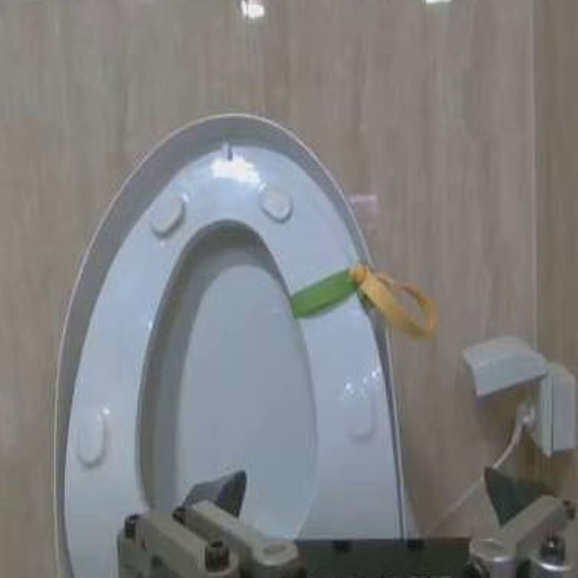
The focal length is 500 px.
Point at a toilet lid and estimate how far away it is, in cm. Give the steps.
Position in the image: (194, 379)
Endpoints: (58, 393), (389, 361)
Apparent span = √((389 - 58)² + (393 - 361)²) = 333 px
Physical span ≈ 37.3 cm
Depth = focal length · physical span / apparent span = 500 · 37.3 / 333 = 56.0 cm
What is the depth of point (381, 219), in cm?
89.0
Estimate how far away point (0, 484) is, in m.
0.93
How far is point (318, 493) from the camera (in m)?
0.54
